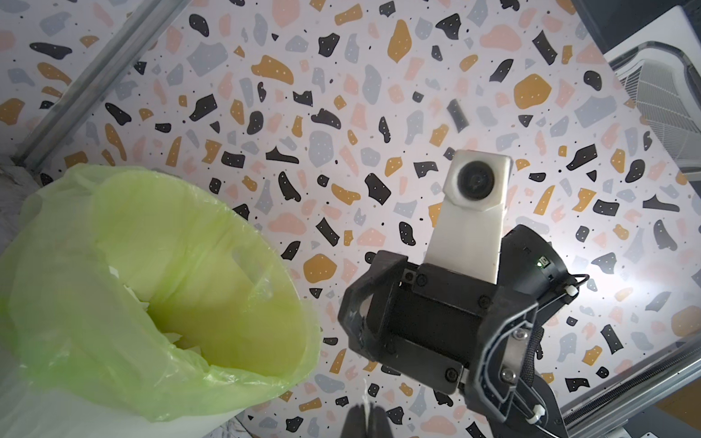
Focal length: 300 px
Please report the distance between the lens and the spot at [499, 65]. 55.9 cm
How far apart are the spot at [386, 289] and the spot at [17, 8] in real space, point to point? 61.1 cm
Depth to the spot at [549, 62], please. 55.4 cm
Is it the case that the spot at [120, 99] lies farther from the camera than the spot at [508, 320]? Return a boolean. True
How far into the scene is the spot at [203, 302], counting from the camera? 46.7 cm
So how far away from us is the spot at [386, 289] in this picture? 18.2 cm
